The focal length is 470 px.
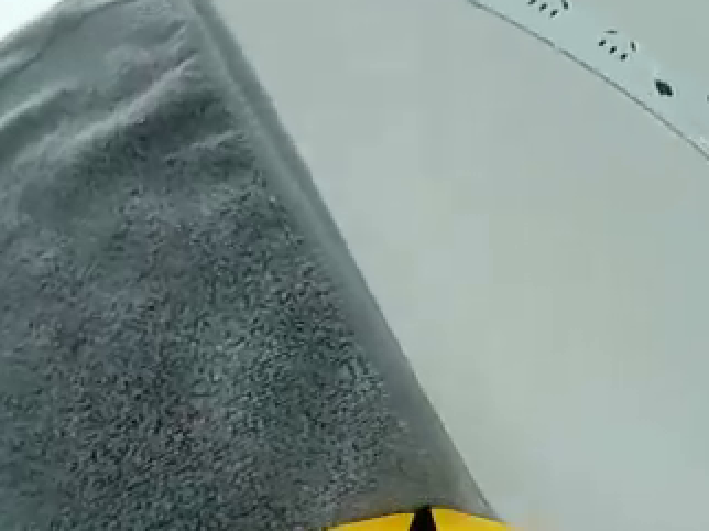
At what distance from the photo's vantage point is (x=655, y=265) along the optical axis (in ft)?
0.46

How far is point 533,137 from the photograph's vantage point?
16.3cm

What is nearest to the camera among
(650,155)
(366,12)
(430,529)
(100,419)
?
(430,529)

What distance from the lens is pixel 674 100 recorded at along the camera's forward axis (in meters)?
0.17

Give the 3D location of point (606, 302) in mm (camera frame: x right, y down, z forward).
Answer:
(82, 11, 136)

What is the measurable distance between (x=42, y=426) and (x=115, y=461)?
0.03 m

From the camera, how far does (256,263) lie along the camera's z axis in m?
0.14

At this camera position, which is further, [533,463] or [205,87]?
[205,87]

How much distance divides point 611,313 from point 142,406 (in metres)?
0.15

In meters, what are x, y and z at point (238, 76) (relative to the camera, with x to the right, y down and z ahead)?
(-0.049, -0.079, 0.179)

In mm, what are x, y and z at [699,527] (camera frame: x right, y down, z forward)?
(111, 85, 103)

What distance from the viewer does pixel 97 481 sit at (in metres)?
0.11

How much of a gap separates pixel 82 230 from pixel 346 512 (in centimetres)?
12.9

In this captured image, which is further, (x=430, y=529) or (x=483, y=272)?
(x=483, y=272)

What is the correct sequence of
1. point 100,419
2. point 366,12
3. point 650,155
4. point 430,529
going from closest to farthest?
point 430,529 < point 100,419 < point 650,155 < point 366,12

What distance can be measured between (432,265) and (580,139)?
83 mm

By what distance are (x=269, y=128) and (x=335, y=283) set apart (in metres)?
0.07

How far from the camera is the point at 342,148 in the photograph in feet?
0.54

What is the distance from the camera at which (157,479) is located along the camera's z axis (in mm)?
113

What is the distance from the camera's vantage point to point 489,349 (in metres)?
0.13

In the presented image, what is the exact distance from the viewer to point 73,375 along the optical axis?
12.6cm

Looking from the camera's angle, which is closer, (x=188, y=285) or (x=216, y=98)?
(x=188, y=285)

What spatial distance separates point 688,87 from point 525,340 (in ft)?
0.56
